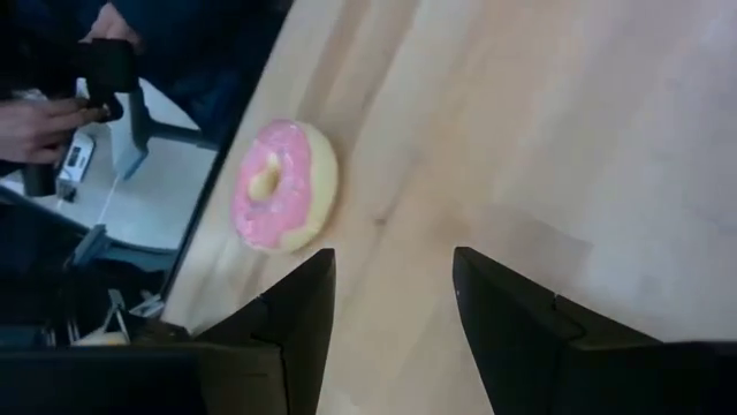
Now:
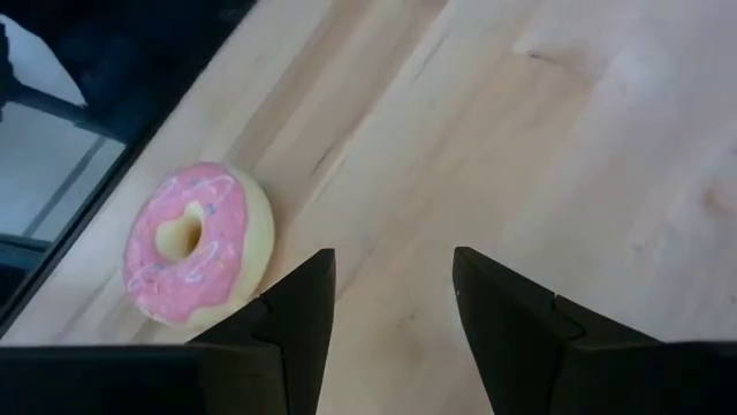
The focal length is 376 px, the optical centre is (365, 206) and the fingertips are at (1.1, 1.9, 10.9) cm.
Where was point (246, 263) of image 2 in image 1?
[315, 190]
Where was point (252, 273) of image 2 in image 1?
[322, 197]
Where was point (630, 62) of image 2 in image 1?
out of view
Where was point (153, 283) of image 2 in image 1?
[251, 219]
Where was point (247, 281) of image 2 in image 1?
[318, 205]
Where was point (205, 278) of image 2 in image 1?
[286, 206]
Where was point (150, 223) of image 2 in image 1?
[243, 178]
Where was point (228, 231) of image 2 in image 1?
[298, 166]
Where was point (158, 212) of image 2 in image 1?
[247, 168]
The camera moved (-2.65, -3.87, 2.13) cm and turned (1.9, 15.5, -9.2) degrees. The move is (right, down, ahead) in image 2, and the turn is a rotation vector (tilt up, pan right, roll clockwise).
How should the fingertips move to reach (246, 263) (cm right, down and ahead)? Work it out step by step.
Match in image 1: (315, 190)
Lens distortion: small
Corrected for the turn = (315, 190) rotated by (-1.9, -15.5, 9.2) degrees = (208, 185)
Shift in y = 185 - 263 = -78 px
Pixels from centre = 185 - 206 = -21 px
Depth = (focal length * move down - pixels from centre * move ahead) / shift = (376 * (-3.87) - (-21) * 2.13) / (-78) = (-1455.12 - (-44.73)) / (-78) = -1410.39 / (-78) = 18.1 cm
Right of the camera = (x - centre x) * depth / focal length = (246 - 365) * 18.1 / 376 = -5.7 cm
Down from the camera = (y - centre y) * depth / focal length = (263 - 206) * 18.1 / 376 = 2.7 cm
From the fingertips = (right, down, depth) - fingertips = (-5.7, 2.7, 18.1) - (1.1, 1.9, 10.9) = (-6.8, 0.8, 7.2) cm
Would closing now pinch that exact spot? no
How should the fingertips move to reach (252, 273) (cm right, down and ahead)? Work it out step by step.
Match in image 1: (322, 197)
Lens distortion: small
Corrected for the turn = (322, 197) rotated by (-1.9, -15.5, 9.2) degrees = (215, 193)
Shift in y = 193 - 273 = -80 px
Pixels from centre = 193 - 206 = -13 px
Depth = (focal length * move down - pixels from centre * move ahead) / shift = (376 * (-3.87) - (-13) * 2.13) / (-80) = (-1455.12 - (-27.69)) / (-80) = -1427.43 / (-80) = 17.8 cm
Right of the camera = (x - centre x) * depth / focal length = (252 - 365) * 17.8 / 376 = -5.3 cm
Down from the camera = (y - centre y) * depth / focal length = (273 - 206) * 17.8 / 376 = 3.2 cm
From the fingertips = (right, down, depth) - fingertips = (-5.3, 3.2, 17.8) - (1.1, 1.9, 10.9) = (-6.4, 1.3, 6.9) cm
Would closing now pinch that exact spot? no
